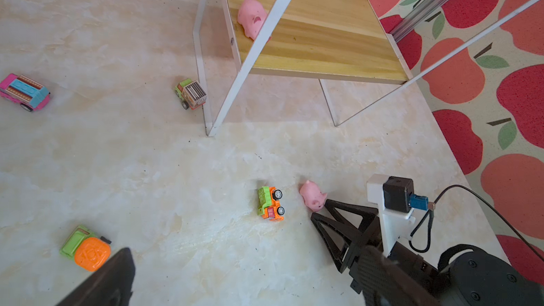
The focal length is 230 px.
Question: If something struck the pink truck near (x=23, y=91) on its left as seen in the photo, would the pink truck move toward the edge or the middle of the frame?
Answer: the middle

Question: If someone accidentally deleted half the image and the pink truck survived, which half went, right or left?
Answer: right

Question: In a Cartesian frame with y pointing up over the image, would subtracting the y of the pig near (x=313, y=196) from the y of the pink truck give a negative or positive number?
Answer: positive

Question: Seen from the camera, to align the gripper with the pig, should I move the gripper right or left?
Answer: right

